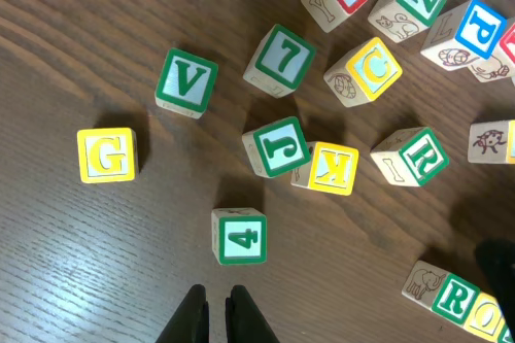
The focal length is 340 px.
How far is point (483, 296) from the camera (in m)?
0.24
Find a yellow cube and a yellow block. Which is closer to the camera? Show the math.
Yellow cube: at (105, 144), depth ≈ 18.8 cm
Yellow block: at (334, 158), depth ≈ 21.0 cm
Depths: 18.8 < 21.0
Closer: yellow cube
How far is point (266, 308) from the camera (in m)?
0.24
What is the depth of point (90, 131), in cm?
18.7
